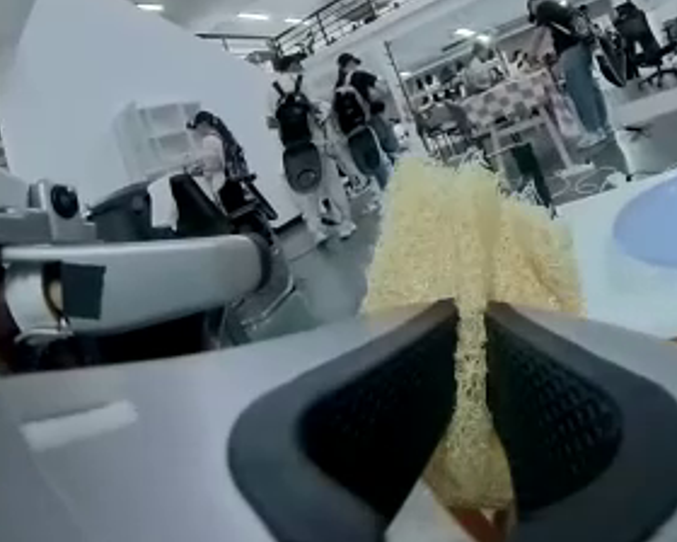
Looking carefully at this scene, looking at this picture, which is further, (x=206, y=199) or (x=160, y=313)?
(x=206, y=199)

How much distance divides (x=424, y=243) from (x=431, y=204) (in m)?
0.013

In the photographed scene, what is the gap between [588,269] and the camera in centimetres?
45.9

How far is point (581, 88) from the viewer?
197.0 cm

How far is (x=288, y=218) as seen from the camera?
503.6 centimetres

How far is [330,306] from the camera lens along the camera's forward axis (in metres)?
2.320

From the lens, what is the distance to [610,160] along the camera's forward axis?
1.789 metres

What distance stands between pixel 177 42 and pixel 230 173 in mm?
2167

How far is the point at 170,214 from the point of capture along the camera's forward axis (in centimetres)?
212.3

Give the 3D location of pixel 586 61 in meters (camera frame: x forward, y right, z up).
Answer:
(1.884, 1.738, 1.416)

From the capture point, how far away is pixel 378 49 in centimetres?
594.6

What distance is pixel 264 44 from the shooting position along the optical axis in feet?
24.303

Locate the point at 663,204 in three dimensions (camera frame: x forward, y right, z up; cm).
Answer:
(40.9, 48.1, 6.1)

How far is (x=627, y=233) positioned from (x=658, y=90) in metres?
3.875

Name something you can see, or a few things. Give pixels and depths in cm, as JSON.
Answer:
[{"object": "yellow sponge", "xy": [458, 245], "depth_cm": 10.8}]

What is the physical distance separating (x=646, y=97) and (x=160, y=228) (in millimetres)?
4254
